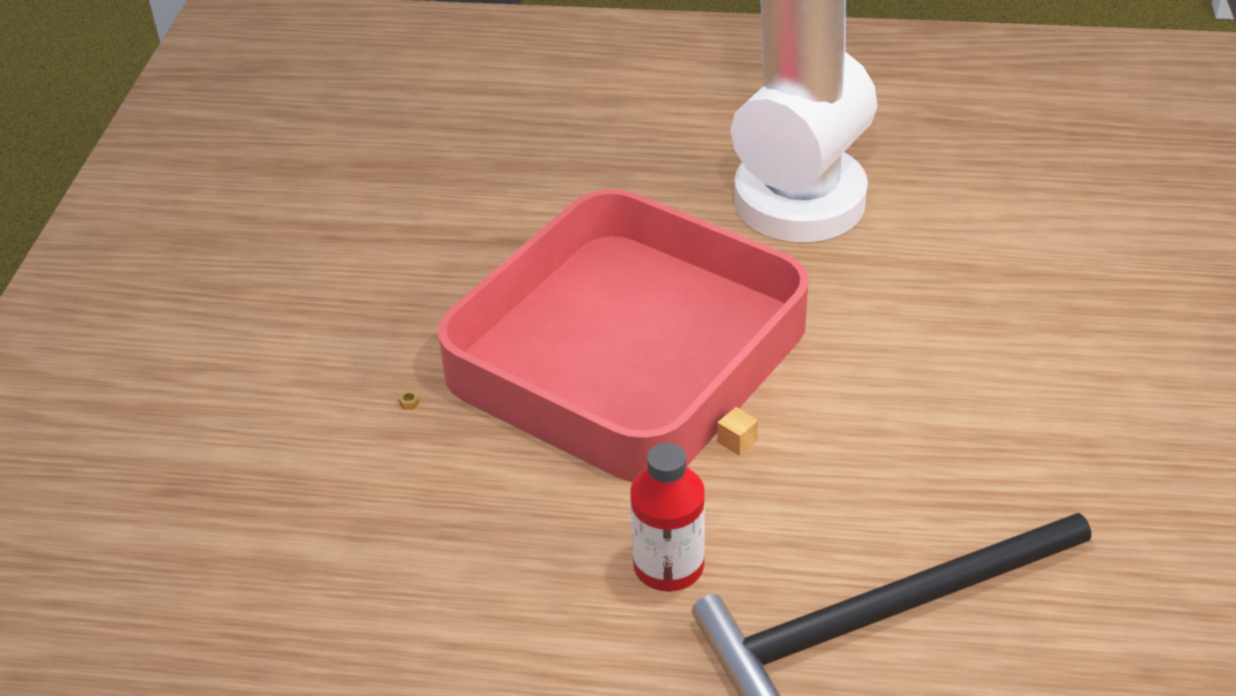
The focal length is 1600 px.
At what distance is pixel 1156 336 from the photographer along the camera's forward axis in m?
1.496

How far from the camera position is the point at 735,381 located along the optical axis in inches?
55.60

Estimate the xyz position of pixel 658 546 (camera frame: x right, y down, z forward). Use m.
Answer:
(0.032, 0.156, 1.255)

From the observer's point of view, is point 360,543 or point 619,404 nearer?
point 360,543

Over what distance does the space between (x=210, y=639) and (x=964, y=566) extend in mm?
603

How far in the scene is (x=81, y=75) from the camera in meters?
3.427

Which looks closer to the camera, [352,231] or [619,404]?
[619,404]

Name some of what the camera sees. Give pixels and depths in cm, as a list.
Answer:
- nut [409, 397]: 146.3 cm
- bin [624, 330]: 152.1 cm

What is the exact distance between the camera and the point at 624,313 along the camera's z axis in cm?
154.0

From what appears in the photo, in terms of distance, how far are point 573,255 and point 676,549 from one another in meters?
0.440

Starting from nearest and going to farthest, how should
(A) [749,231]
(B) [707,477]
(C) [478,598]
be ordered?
(C) [478,598] → (B) [707,477] → (A) [749,231]

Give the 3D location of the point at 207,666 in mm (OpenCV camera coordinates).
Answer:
(-322, 250, 1252)

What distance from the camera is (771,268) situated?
1526 millimetres

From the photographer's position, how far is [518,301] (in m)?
1.554

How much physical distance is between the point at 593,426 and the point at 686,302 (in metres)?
0.235

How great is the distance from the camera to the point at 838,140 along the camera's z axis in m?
1.549

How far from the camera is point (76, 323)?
1.560 m

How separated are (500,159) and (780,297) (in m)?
0.379
